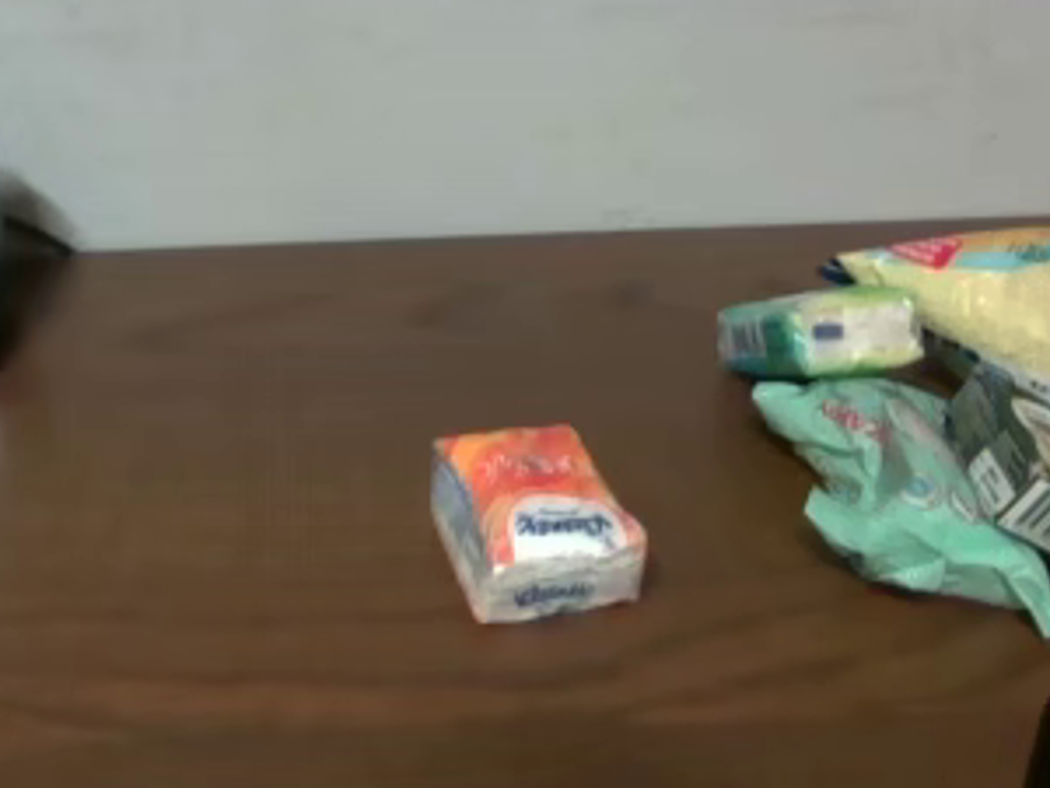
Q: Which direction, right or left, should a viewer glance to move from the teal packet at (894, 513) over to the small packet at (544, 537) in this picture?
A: left
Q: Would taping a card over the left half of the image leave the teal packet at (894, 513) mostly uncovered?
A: yes
